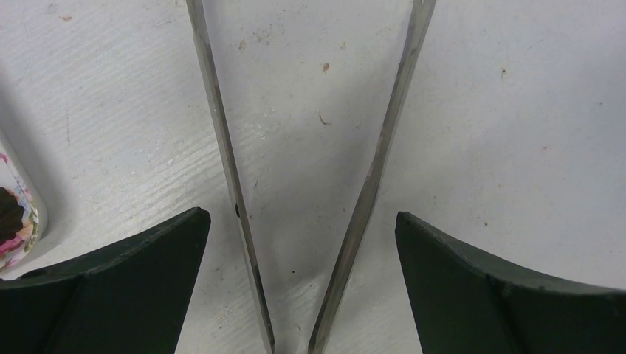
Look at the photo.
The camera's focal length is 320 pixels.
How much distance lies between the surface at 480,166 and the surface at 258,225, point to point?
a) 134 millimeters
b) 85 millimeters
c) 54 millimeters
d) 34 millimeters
a)
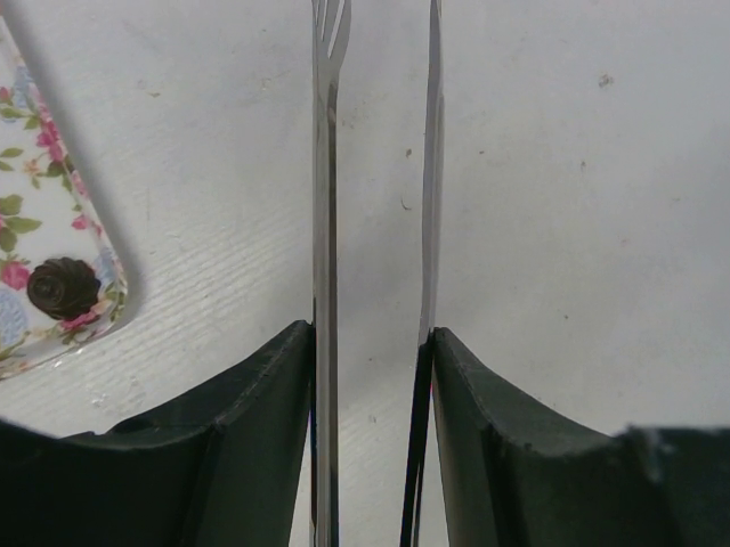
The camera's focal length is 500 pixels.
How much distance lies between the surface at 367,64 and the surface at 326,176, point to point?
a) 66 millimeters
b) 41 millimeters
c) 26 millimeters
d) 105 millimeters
a)
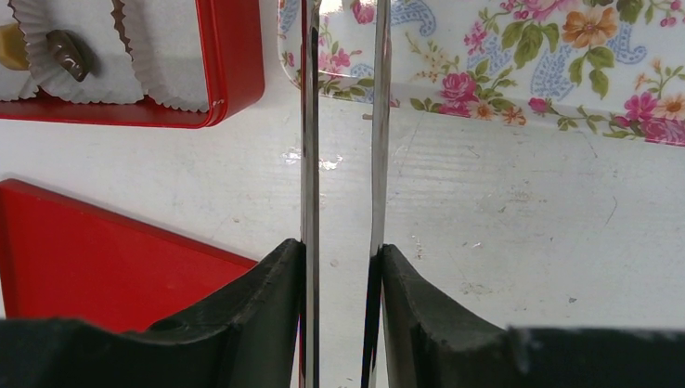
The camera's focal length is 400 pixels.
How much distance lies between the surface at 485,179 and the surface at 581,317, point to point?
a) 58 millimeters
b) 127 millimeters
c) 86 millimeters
b)
